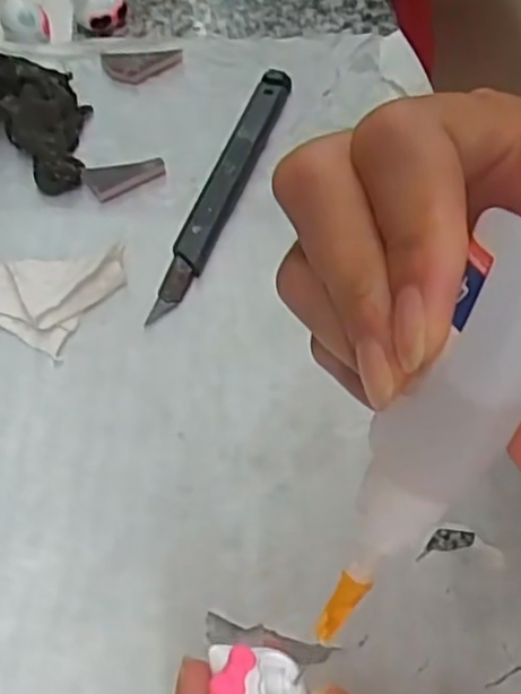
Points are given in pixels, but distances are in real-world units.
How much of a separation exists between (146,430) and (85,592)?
6.1 cm

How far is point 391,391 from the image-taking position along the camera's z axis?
0.136m

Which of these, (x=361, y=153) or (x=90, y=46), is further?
(x=90, y=46)

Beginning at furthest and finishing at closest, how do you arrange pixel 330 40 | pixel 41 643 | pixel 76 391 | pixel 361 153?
pixel 330 40 > pixel 76 391 > pixel 41 643 > pixel 361 153

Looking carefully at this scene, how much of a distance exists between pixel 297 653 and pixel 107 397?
0.382 feet

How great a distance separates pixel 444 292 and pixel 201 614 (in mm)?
164

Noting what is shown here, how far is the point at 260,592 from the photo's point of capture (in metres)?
0.252

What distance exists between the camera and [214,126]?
370 millimetres

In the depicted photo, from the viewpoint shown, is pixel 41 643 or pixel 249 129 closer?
pixel 41 643

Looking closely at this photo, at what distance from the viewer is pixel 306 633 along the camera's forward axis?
242mm

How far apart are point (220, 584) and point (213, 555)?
0.41 inches

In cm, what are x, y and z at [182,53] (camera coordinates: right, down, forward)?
(-3.8, -14.5, 38.7)

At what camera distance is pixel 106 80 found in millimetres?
380

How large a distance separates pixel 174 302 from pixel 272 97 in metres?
0.122

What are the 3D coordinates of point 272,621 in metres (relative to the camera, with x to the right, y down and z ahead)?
(0.004, 0.089, 0.247)

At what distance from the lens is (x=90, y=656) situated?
24.4 cm

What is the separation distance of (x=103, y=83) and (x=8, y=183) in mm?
71

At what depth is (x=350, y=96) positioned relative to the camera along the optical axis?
37.6 cm

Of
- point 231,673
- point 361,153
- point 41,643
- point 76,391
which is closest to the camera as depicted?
point 361,153

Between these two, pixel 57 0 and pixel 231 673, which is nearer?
pixel 231 673

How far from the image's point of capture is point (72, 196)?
0.343 metres

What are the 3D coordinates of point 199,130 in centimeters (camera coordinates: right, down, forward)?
(-2.9, -10.2, 36.9)

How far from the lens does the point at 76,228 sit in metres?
0.336
